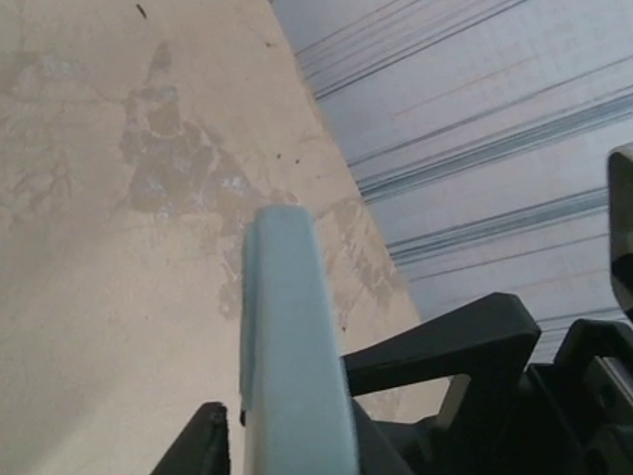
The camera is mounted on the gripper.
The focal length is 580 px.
Along the camera's viewing axis, the spot at pixel (487, 85) is 0.506 m out.
For the spot at pixel (516, 225) versus the spot at pixel (312, 362), closer to the camera is the spot at pixel (312, 362).
The range from the camera to the spot at pixel (213, 96) is 0.379 m.
